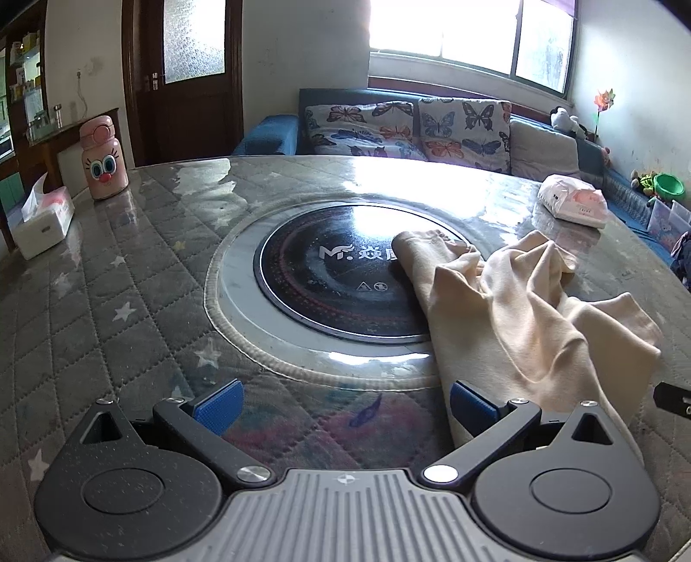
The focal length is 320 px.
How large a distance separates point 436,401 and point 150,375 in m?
0.197

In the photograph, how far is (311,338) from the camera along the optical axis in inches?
9.08

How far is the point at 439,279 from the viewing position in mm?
227

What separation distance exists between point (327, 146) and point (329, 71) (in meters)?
0.609

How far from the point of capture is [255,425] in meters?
0.175

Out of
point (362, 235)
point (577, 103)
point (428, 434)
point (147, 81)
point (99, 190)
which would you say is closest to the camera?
point (428, 434)

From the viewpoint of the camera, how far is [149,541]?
0.114ft

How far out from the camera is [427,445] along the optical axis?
0.171m

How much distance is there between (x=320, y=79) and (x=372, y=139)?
0.564m

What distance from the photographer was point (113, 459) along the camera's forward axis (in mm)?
53

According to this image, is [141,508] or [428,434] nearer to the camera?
[141,508]

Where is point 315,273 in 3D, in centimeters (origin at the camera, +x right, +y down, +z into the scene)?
(-2.9, -2.8, 29.2)

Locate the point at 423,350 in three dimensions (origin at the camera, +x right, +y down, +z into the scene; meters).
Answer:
(0.055, 0.033, 0.227)

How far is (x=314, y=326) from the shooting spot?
0.241 m

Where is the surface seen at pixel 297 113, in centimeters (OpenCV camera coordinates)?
(-29.6, -114.1, 166.3)

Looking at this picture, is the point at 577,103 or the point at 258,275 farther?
the point at 577,103

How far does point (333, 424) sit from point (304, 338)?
0.071m

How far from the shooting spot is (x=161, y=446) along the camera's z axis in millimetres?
80

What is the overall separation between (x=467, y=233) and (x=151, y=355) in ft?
1.178

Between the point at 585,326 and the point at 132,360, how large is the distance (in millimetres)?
340

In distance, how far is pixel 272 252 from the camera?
0.314 metres

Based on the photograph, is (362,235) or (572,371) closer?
(572,371)

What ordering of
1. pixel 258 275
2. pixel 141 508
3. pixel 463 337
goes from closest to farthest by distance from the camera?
pixel 141 508
pixel 463 337
pixel 258 275
